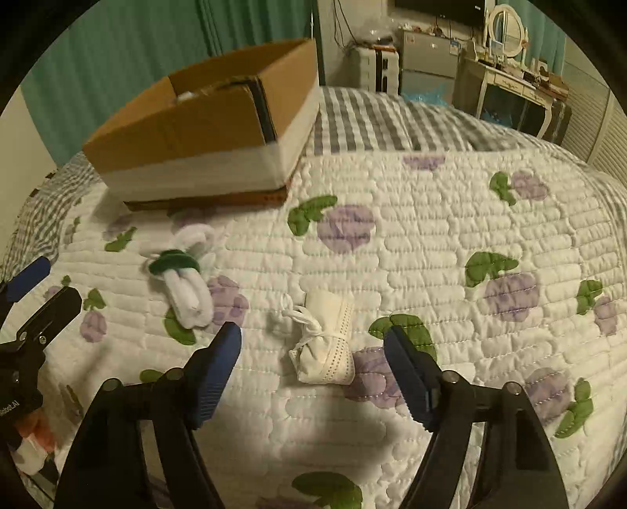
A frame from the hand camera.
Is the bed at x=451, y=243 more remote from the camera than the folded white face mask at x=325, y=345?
Yes.
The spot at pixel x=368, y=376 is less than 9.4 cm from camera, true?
No.
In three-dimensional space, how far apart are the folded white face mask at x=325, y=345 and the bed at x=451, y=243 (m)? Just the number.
0.120
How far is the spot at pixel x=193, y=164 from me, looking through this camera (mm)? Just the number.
154
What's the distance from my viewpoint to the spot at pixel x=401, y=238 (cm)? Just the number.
17.3
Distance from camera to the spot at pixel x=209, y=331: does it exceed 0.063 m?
Yes.
